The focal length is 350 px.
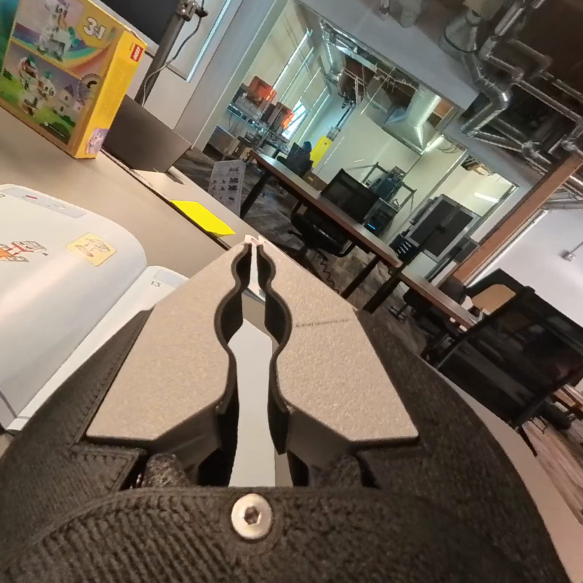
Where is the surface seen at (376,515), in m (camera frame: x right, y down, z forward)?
(0.012, 0.032, 0.053)

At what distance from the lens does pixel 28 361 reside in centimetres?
14.0

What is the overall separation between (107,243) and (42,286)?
0.071 metres

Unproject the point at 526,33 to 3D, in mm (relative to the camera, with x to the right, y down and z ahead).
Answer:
(2376, -2677, 3744)

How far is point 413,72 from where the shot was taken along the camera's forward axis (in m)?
4.420

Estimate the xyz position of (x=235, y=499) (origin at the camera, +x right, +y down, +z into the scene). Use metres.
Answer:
(-0.009, 0.031, 0.053)

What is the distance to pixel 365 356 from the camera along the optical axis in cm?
8.5

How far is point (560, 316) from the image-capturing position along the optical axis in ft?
5.628

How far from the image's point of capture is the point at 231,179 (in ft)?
7.853

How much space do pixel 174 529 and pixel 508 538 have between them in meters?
0.049

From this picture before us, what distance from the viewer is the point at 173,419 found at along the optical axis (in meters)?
0.067

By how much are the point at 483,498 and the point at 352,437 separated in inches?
0.84

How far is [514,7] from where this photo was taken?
307.5cm

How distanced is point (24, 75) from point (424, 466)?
18.71 inches

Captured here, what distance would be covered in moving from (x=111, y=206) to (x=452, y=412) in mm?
343

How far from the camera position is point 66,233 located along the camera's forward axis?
8.23 inches

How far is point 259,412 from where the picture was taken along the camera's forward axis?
22.6 centimetres
